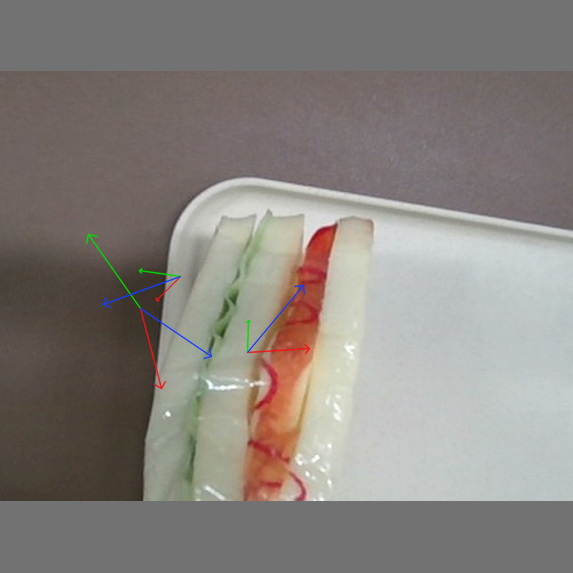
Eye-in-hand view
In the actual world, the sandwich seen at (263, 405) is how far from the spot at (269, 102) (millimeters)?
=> 166 mm
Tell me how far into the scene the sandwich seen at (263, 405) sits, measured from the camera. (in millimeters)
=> 144 mm
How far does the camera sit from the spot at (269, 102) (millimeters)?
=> 270 mm
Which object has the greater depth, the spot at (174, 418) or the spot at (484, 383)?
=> the spot at (484, 383)
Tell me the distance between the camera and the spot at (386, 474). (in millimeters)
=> 288 mm
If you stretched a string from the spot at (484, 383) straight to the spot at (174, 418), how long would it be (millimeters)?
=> 190 mm
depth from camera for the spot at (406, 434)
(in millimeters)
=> 287 mm
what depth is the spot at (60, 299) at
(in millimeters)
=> 271 mm
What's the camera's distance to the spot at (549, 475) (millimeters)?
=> 297 mm
